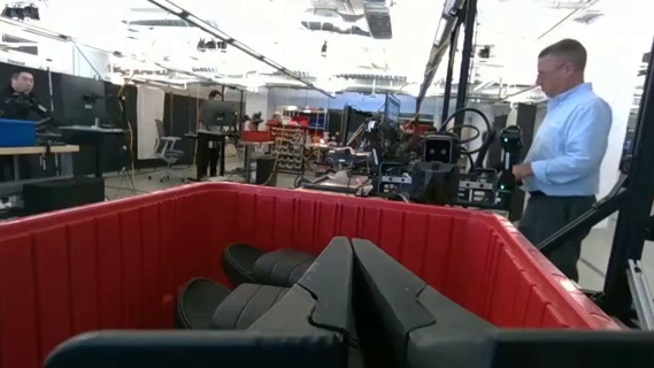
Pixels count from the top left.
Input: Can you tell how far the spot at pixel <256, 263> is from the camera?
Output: 46.7 centimetres.
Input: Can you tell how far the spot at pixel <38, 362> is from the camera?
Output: 30.0 centimetres.
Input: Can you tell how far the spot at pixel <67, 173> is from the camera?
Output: 360.9 centimetres.
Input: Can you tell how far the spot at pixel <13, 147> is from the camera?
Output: 306.0 centimetres.
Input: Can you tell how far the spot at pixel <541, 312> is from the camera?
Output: 27.2 centimetres.
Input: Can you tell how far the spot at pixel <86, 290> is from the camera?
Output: 34.6 centimetres.
